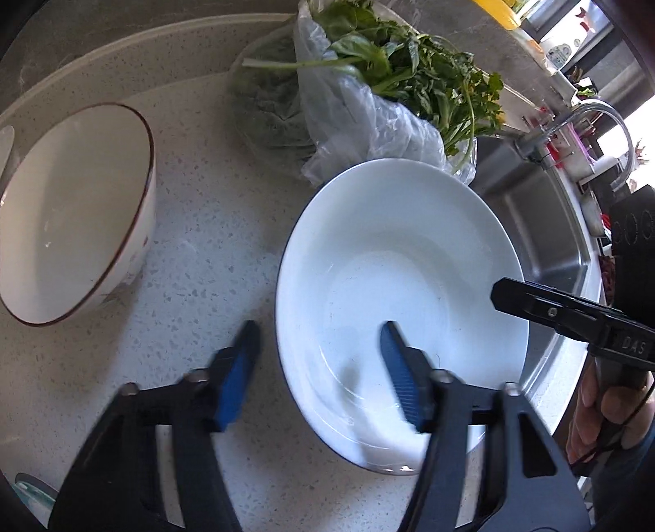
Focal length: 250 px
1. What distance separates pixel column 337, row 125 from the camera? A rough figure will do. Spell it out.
One hundred twenty-nine millimetres.
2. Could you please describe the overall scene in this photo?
The photo looks down on a pale speckled kitchen countertop with white dishes, leafy greens in a clear plastic bag, and a metal sink with a curved faucet. Black gripper jaws with blue pads reach in from the bottom. At the right, a hand is beside another black device.
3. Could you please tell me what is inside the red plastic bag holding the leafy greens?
The bag is clear, not red; it holds leafy greens.
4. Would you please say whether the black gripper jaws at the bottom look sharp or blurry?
They look somewhat blurry.
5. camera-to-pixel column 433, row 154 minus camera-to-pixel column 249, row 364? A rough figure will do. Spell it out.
Thirty-nine millimetres.
